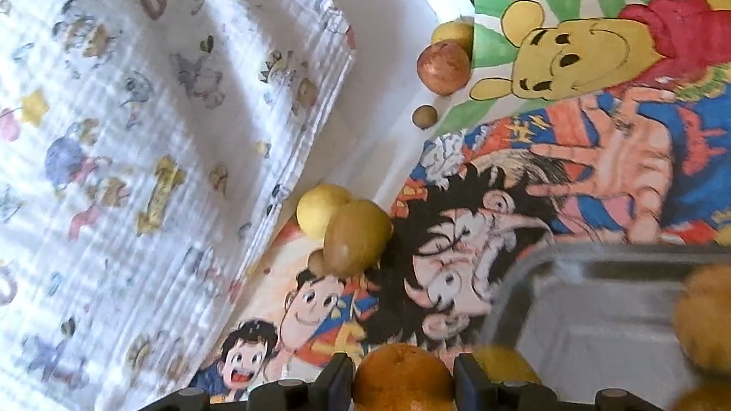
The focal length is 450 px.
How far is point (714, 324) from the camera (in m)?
0.16
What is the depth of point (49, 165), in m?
0.29
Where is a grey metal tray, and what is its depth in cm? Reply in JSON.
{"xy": [587, 313], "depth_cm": 25.3}
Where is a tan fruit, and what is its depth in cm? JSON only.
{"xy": [358, 230], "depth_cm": 37.9}
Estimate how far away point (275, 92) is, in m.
0.42
